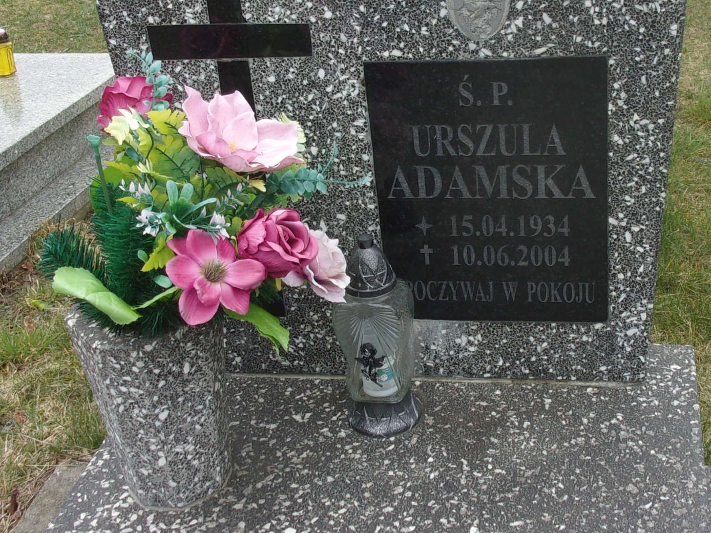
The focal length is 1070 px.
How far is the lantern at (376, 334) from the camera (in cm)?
167.2
